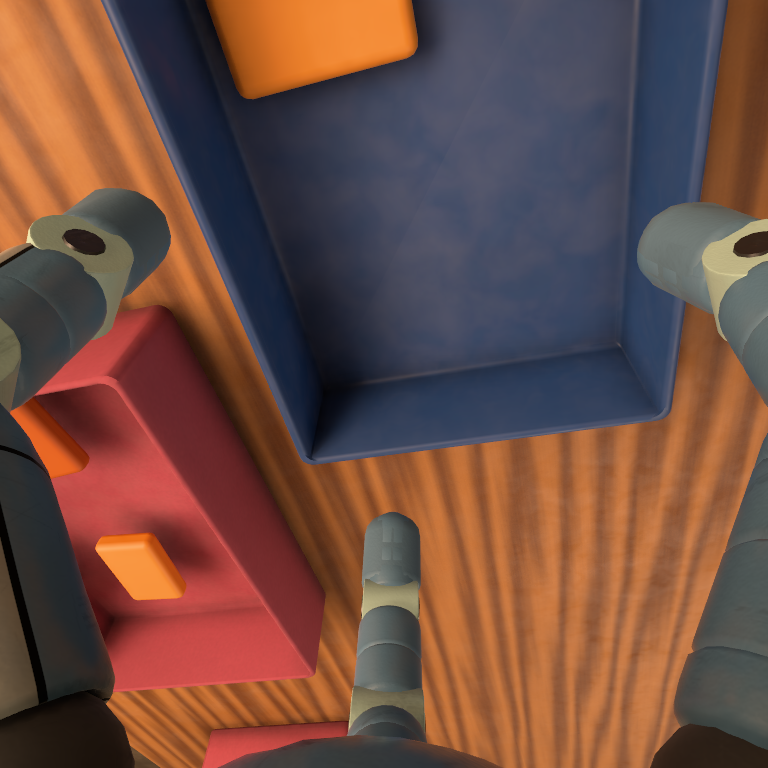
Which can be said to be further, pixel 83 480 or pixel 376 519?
pixel 83 480

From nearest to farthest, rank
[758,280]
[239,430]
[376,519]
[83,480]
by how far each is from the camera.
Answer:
[758,280], [376,519], [239,430], [83,480]

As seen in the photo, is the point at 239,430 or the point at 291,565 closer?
the point at 239,430

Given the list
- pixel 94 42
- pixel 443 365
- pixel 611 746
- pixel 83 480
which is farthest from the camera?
pixel 611 746

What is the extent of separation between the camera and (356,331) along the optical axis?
0.554 metres

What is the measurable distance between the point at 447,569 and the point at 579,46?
0.686m

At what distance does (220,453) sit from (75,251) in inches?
21.32

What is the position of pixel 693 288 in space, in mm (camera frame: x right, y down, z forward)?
(57, -18, 99)

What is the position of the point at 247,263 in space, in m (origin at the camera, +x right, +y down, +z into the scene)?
(-0.111, -0.098, 0.432)

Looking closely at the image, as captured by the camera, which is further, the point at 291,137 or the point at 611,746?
the point at 611,746

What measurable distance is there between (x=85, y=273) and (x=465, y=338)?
0.486 meters

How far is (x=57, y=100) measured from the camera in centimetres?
44.0

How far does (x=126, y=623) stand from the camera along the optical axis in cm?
92.0

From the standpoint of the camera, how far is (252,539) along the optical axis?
2.121 ft

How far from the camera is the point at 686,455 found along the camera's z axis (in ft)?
2.156

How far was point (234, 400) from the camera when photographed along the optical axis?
0.630 meters

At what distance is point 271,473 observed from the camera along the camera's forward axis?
0.705 meters

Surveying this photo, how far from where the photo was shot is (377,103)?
424 mm

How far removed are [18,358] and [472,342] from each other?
1.671 ft

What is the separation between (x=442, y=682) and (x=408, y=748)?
1.175 m

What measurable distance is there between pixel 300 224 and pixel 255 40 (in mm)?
147

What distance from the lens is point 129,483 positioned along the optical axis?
71.5cm

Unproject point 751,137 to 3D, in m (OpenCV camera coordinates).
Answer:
(0.302, -0.202, 0.438)
